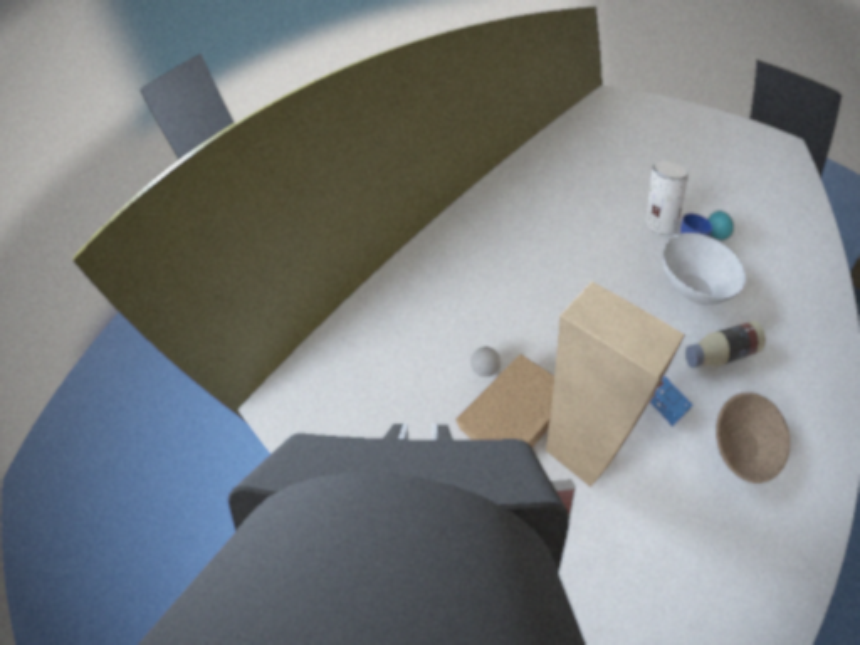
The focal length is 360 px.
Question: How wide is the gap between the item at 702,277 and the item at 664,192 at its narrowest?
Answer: approximately 6.3 centimetres

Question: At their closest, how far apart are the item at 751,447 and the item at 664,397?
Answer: approximately 3.4 centimetres

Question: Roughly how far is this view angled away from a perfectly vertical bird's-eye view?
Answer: approximately 42 deg

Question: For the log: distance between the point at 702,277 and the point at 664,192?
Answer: approximately 15.5 centimetres

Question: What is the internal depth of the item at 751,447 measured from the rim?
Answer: approximately 2.9 centimetres

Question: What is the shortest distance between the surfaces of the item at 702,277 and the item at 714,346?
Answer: approximately 3.8 centimetres

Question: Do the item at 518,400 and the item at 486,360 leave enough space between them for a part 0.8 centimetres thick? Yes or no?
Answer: yes

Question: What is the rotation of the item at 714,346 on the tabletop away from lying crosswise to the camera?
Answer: approximately 3 deg

